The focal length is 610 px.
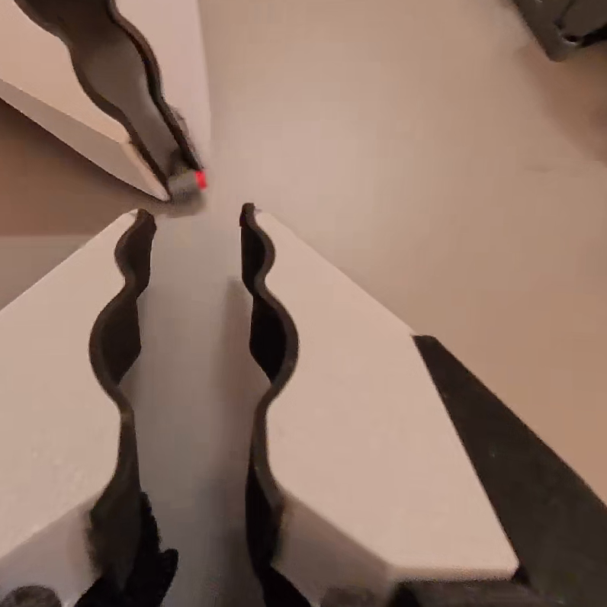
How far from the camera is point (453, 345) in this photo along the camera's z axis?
171 mm

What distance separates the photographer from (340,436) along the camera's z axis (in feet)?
0.265

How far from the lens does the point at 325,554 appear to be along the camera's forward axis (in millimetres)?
71

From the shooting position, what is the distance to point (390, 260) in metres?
0.176

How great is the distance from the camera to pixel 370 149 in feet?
0.610

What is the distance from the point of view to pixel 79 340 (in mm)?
88

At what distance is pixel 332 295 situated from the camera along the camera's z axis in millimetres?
105

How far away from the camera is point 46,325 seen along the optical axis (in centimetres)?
9.0

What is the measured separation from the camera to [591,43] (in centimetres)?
20.1
